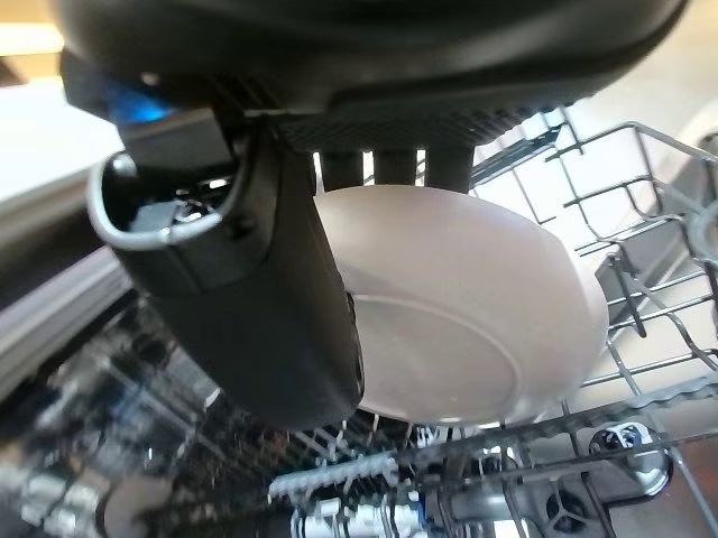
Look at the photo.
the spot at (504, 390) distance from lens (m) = 0.141
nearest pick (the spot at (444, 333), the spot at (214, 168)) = spot at (214, 168)
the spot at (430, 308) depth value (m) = 0.108
